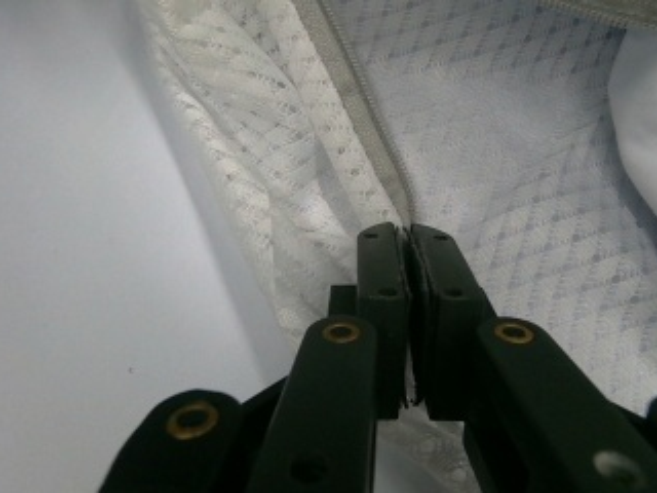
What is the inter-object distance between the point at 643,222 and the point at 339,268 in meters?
0.071

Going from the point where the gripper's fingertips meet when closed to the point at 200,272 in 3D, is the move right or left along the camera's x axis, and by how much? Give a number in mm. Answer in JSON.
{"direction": "left", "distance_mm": 50}

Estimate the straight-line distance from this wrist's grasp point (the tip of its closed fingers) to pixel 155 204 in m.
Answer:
0.066

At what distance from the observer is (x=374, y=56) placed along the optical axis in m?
0.108

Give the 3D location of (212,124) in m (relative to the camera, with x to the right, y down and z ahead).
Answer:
(-0.026, -0.028, 0.105)

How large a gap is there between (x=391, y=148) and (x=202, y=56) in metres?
0.048

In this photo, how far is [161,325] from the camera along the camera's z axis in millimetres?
114

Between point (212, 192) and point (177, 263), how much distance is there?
21mm

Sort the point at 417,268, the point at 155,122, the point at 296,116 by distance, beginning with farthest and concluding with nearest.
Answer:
the point at 155,122 > the point at 296,116 > the point at 417,268

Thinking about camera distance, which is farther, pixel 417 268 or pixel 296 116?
pixel 296 116

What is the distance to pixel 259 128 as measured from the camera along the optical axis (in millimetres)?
104

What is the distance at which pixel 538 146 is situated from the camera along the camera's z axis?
0.341 feet

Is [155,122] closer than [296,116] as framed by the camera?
No

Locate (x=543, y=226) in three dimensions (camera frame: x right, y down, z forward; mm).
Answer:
(50, -5, 100)

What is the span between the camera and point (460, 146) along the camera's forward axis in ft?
0.345

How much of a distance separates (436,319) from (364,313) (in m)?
0.011

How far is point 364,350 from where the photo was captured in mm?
61

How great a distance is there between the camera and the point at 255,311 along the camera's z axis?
4.49 inches

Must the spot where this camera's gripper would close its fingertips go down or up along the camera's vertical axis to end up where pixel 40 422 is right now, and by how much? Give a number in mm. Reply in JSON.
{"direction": "down", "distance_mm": 35}

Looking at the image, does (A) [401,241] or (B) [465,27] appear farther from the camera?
(B) [465,27]

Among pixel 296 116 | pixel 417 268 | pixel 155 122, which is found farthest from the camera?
pixel 155 122

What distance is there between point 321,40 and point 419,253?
5.6 cm

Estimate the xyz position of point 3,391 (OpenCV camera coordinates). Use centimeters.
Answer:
(-7.7, 3.4, 11.2)

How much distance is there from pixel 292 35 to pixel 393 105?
28mm

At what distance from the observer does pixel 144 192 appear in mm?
122

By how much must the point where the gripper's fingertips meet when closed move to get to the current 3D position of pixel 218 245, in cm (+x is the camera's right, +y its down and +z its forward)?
(-4.6, -0.7, 0.7)

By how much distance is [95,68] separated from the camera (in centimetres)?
13.1
